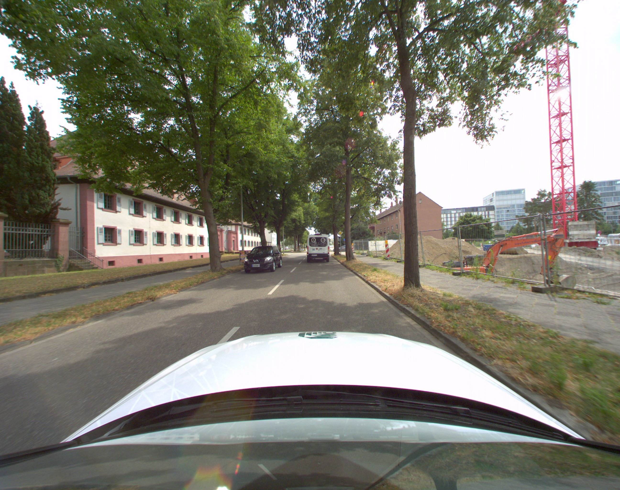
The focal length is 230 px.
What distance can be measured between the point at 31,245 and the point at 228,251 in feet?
110

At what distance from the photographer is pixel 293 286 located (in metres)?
8.70

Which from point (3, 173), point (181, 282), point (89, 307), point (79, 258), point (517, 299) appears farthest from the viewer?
point (79, 258)

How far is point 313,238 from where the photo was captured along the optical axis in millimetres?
19828

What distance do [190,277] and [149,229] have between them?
18533 mm

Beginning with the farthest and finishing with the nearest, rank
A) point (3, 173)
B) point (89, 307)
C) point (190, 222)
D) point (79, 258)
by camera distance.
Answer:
point (190, 222) > point (79, 258) > point (3, 173) > point (89, 307)

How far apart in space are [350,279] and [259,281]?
3.92m

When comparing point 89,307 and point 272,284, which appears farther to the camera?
point 272,284

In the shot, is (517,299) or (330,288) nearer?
(517,299)

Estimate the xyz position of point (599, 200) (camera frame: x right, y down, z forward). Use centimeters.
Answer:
(8382, -1240, 6831)

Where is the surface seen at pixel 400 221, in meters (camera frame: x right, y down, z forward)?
(19.74, -5.02, 53.07)

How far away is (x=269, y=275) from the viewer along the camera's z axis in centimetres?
1234

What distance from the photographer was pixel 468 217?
233 feet

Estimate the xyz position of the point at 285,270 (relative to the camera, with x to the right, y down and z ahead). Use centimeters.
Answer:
(-174, 164, 1422)

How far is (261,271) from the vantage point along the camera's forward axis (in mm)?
14222

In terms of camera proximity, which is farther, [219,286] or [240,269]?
[240,269]

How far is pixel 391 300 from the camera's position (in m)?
5.99

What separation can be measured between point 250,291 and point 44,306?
5410 millimetres

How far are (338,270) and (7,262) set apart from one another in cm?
1925

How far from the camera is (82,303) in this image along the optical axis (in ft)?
21.3

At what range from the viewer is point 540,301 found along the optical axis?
16.2 ft

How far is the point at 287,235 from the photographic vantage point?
195 feet

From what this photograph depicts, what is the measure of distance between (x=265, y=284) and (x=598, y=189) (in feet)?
345
